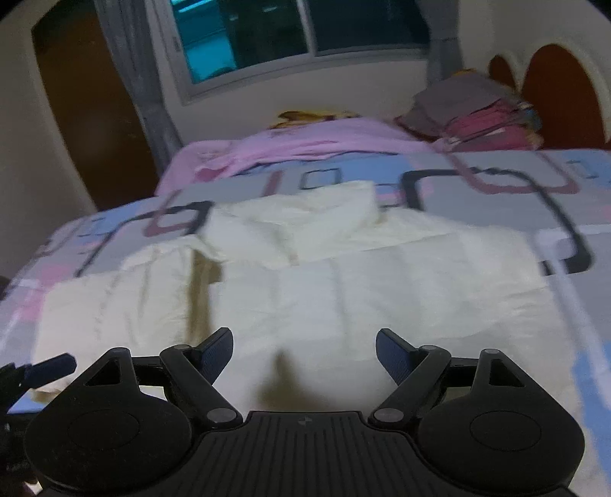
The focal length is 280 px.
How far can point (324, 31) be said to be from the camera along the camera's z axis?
1.273 metres

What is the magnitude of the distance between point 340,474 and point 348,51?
186.5cm

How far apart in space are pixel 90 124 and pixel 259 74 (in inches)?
52.54

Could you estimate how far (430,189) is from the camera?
1.244 feet

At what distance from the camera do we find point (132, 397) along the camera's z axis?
0.056 meters

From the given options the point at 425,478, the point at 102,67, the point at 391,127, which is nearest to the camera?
the point at 425,478

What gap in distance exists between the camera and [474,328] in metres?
0.180

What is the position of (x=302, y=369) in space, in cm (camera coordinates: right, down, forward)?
(-0.4, 7.4, 19.1)

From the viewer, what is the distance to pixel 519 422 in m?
0.044

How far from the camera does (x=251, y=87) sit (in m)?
1.466

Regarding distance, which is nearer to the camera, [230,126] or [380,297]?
[380,297]

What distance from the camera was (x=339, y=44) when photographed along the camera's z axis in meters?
1.324

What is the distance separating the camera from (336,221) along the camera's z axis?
299 mm

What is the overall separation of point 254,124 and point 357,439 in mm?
1844

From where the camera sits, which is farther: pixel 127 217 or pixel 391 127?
pixel 391 127

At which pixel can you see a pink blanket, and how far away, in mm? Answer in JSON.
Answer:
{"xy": [313, 145], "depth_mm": 628}

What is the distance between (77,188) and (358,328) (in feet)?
8.792

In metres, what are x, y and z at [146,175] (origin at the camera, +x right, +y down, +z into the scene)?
(-1.180, -0.647, 1.779)
